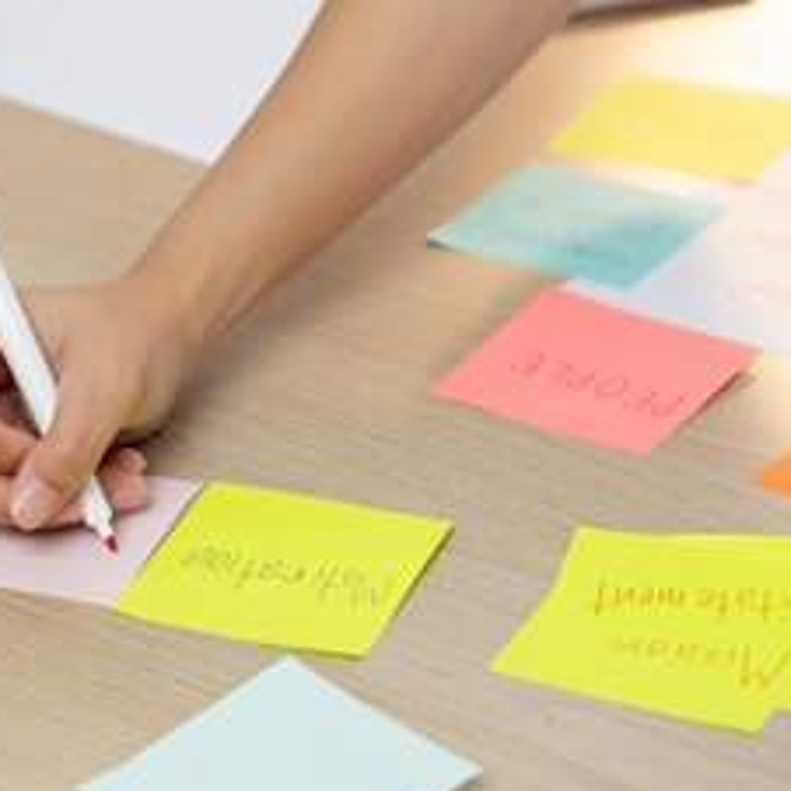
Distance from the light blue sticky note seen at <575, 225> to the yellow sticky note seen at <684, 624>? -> 26.3 cm
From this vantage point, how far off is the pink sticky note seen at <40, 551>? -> 116.7 cm
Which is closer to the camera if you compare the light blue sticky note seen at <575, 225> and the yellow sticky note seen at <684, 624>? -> the yellow sticky note
